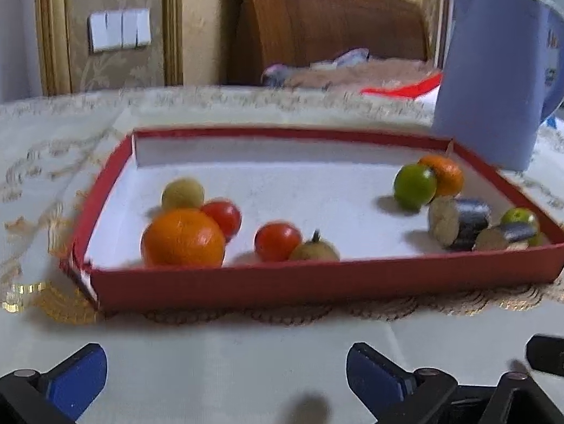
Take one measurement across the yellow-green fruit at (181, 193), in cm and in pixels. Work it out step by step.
Actual size ~ 2.8 cm
Endpoints: (162, 195), (204, 191)
Size in the image = sqrt((204 - 162)**2 + (195 - 191)**2) = 42 px
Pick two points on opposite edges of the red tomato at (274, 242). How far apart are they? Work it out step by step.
Actual size ~ 2.6 cm
Endpoints: (254, 242), (301, 242)
Size in the image = 301 - 254 = 47 px
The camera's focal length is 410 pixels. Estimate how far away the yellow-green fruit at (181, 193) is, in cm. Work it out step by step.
Depth = focal length * actual size / size in the image = 410 * 2.8 / 42 = 27.3 cm
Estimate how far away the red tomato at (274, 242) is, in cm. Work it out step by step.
Depth = focal length * actual size / size in the image = 410 * 2.6 / 47 = 22.7 cm
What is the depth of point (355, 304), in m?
0.208
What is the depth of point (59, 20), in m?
0.738
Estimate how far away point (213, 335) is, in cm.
19.1
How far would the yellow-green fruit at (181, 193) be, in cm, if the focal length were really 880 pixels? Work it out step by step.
Depth = focal length * actual size / size in the image = 880 * 2.8 / 42 = 58.7 cm
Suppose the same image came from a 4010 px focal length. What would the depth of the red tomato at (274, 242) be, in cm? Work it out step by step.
Depth = focal length * actual size / size in the image = 4010 * 2.6 / 47 = 221.8 cm
